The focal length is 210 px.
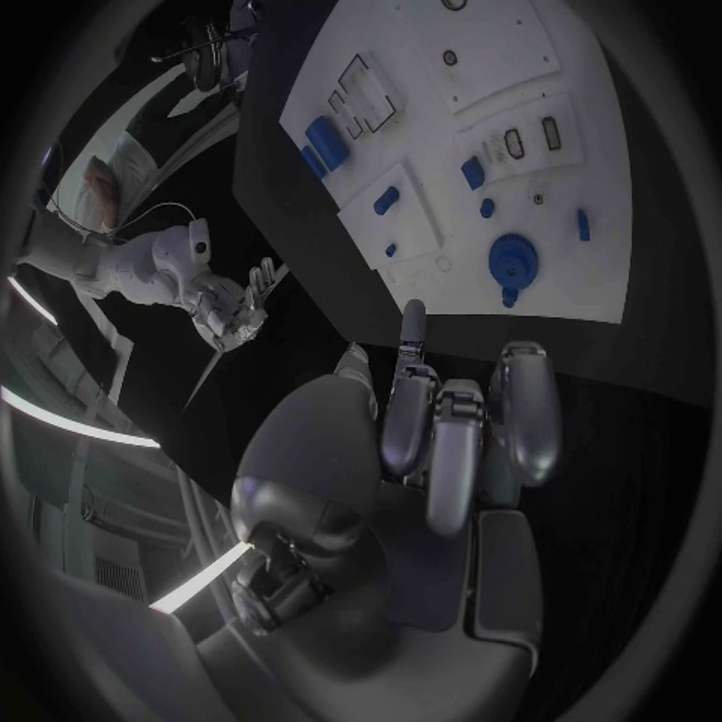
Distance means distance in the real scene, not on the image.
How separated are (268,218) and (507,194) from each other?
0.547m

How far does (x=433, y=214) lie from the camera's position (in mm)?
227

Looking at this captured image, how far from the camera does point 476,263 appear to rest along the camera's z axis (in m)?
0.239

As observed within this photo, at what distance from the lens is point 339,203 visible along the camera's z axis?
30.5 cm

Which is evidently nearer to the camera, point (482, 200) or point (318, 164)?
point (482, 200)

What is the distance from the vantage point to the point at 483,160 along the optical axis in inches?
5.51

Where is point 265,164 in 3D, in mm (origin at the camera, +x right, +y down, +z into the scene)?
(-208, -332, 321)

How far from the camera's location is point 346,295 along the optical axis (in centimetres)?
53.0

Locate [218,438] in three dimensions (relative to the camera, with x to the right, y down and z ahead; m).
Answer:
(-0.860, 0.361, 0.991)

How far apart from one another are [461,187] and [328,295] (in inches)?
18.09

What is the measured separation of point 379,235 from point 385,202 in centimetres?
8.2

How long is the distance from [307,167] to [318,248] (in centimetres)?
17.3

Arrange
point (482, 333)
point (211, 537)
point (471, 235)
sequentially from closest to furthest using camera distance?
point (471, 235)
point (482, 333)
point (211, 537)

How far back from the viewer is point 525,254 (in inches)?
6.81

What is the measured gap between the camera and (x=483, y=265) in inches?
9.16

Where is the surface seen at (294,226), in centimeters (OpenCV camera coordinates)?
(-17.1, -26.3, 43.5)

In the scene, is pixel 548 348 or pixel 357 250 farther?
pixel 357 250

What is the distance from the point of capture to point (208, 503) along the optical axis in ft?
4.699

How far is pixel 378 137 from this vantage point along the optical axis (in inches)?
7.48

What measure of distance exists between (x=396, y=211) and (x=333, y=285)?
0.313 m

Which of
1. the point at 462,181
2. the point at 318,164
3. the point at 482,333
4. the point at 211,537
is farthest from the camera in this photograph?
the point at 211,537

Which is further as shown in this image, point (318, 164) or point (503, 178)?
point (318, 164)

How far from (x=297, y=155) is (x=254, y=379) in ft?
3.399
